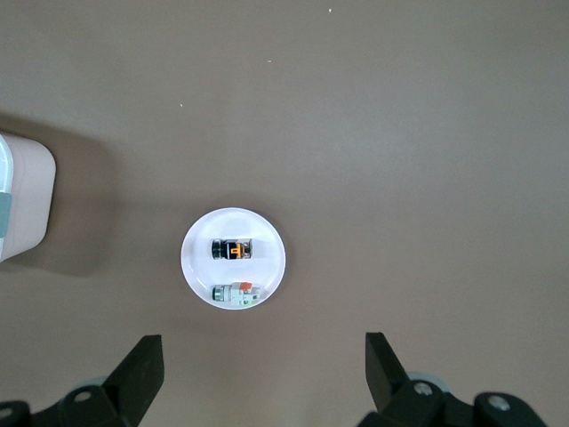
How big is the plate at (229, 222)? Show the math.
Real span ~ 18.3 cm
Edges: (180, 258), (284, 258)
Span in the image = 284 - 180 = 104 px
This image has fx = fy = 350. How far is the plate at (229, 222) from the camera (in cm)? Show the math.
Distance = focal length * real span / span in the image = 350 * 18.3 / 104 = 61.6 cm
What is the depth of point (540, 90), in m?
0.576
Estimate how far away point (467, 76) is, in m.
0.575
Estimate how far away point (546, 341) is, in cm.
63.3
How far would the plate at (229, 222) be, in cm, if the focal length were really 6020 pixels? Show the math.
Distance = focal length * real span / span in the image = 6020 * 18.3 / 104 = 1059.3 cm
